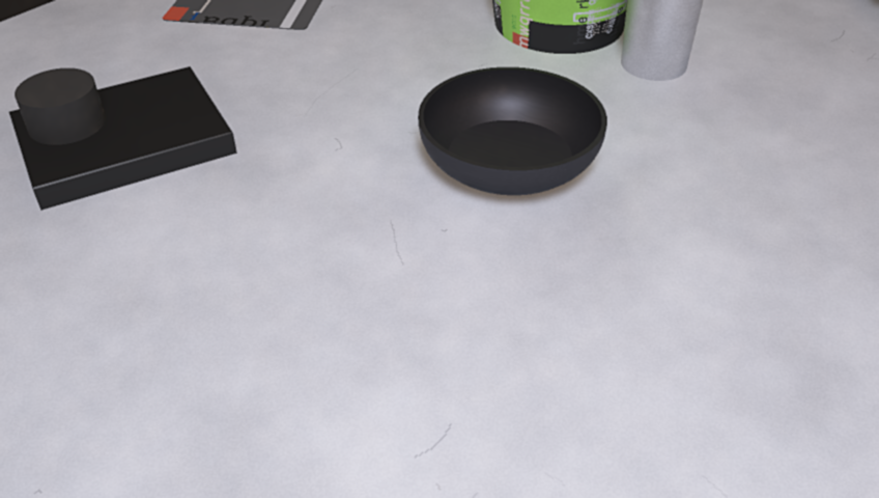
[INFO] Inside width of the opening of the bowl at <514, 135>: 7.7 centimetres
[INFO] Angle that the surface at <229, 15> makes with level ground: 0°
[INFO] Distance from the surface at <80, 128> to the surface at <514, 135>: 19.5 centimetres
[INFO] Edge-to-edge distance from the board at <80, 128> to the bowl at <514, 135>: 8.6 centimetres
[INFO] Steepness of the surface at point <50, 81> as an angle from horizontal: 0°
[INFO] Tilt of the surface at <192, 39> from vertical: 90°
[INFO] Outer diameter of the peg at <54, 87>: 3.4 centimetres
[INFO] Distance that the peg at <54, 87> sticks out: 1.9 centimetres
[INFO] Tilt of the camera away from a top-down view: 49°
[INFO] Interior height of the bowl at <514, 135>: 2.1 centimetres
